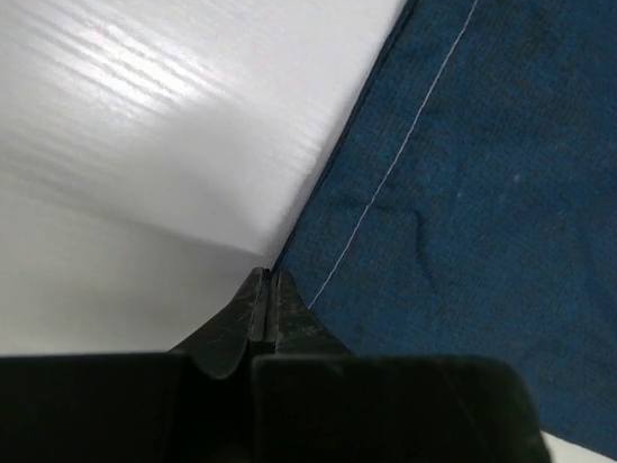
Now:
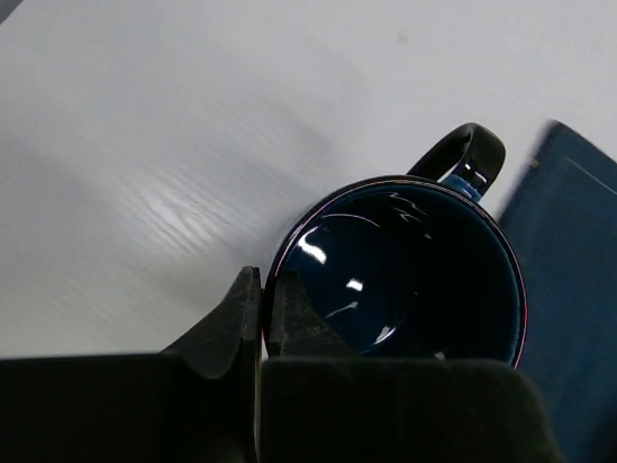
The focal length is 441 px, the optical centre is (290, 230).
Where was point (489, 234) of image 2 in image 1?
moved
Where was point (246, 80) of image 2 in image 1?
out of view
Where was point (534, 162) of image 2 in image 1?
out of view
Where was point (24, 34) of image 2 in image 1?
out of view
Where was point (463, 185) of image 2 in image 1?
moved
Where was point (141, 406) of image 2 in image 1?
on the gripper
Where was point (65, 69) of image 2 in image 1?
out of view
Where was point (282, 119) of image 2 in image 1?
out of view
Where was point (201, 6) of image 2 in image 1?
out of view
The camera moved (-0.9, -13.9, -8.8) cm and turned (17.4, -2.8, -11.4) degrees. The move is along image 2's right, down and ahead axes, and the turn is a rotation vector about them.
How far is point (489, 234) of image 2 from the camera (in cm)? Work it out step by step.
Match in image 1: it moved, so can't triangulate
Estimated depth ≈ 14.6 cm
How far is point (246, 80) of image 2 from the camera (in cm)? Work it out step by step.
Match in image 1: out of view, so can't triangulate
Estimated depth ≈ 24.6 cm
